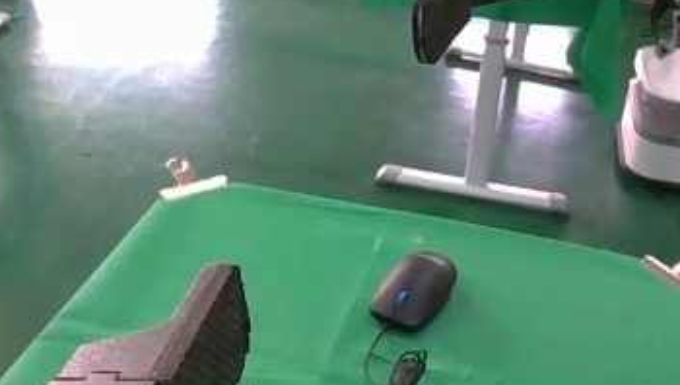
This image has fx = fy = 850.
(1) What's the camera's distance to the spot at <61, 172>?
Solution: Close to 214.4 centimetres.
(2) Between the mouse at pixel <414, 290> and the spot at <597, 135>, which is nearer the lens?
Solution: The mouse at pixel <414, 290> is nearer the lens.
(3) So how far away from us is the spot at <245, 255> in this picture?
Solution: Somewhere near 84.8 centimetres.
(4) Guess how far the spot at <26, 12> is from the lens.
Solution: I'd say 300.3 centimetres.
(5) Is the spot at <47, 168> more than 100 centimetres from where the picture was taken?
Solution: Yep
